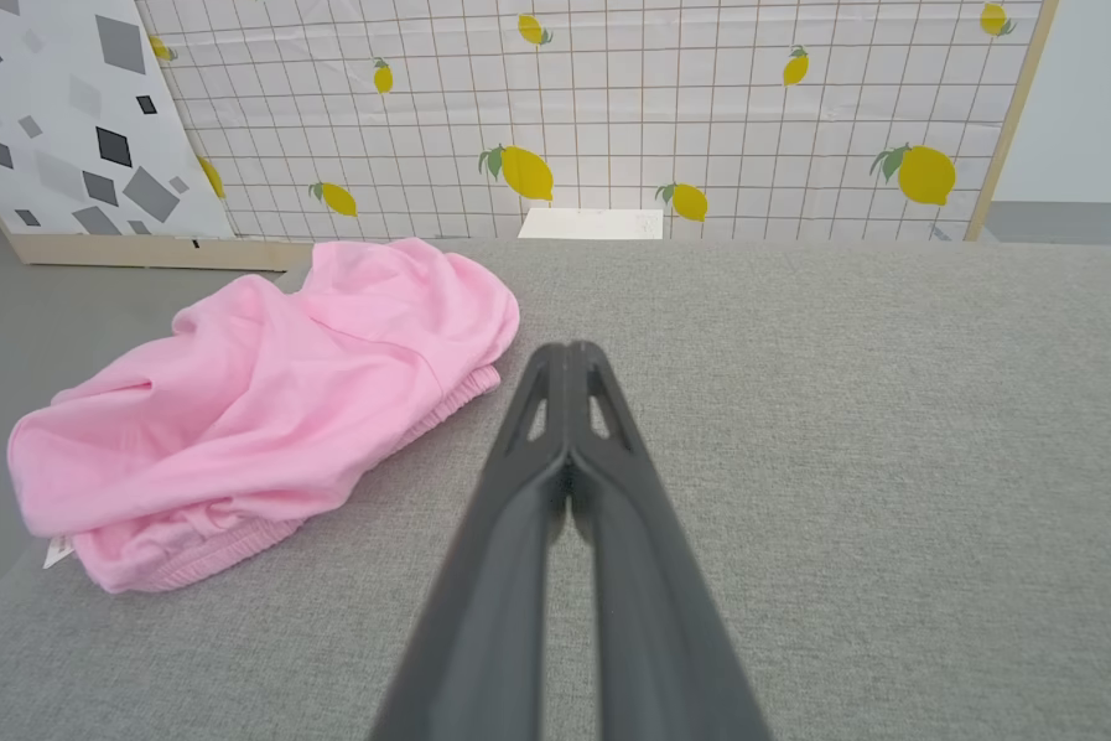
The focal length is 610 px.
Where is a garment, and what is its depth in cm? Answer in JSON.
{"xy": [218, 438], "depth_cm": 24.6}
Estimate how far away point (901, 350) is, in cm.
31.9
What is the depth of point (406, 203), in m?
1.01
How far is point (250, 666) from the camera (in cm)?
22.4
